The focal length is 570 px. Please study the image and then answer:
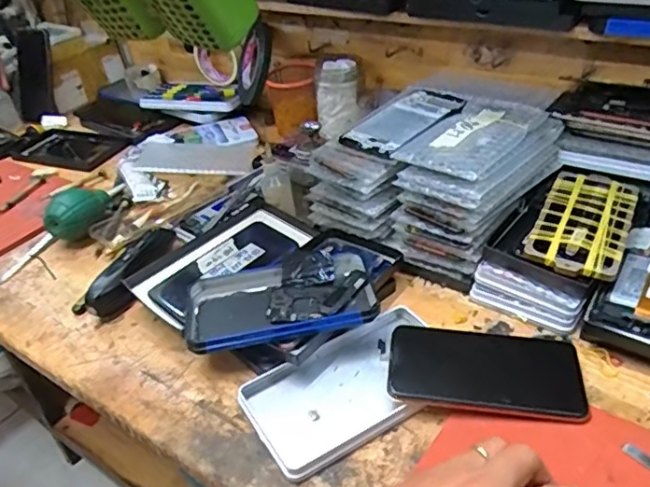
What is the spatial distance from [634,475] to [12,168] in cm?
86.2

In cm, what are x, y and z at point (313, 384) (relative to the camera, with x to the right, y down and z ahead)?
(-1.0, 12.3, 50.0)

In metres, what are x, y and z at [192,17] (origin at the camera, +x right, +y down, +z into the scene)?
(-0.107, -0.183, 0.465)

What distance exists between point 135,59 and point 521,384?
2.982ft

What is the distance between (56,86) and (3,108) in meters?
0.091

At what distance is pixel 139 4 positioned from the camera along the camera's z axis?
481mm

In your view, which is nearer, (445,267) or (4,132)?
(445,267)

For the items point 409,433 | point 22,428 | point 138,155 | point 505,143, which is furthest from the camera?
point 22,428

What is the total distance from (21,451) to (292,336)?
100.5 cm

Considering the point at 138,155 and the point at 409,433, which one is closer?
the point at 409,433

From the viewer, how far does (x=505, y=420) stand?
44.2 cm

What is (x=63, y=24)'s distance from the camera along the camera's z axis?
105.7cm

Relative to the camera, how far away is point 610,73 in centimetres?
63.5

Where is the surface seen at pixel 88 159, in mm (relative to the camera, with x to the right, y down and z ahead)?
(-354, -126, 859)

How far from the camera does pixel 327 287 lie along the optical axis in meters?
0.545

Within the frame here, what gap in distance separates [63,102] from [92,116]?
6.2cm

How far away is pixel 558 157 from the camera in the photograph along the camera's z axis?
0.617m

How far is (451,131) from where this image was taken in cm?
56.6

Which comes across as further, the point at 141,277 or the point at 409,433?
the point at 141,277

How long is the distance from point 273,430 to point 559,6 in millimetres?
479

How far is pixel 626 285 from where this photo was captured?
20.03 inches

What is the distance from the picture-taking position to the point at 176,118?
2.992 feet

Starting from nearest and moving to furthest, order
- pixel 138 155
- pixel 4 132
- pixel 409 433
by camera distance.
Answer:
pixel 409 433, pixel 138 155, pixel 4 132
